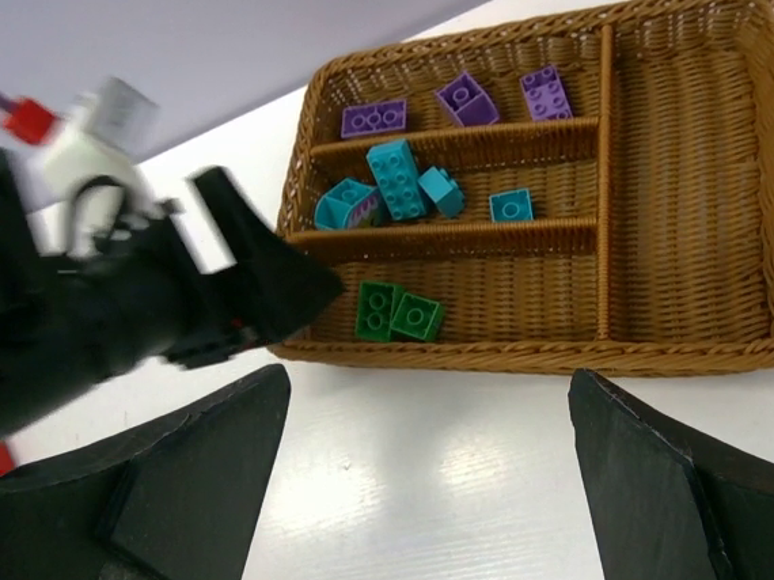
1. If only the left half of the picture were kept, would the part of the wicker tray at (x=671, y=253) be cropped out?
yes
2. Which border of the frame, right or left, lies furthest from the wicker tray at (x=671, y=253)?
left
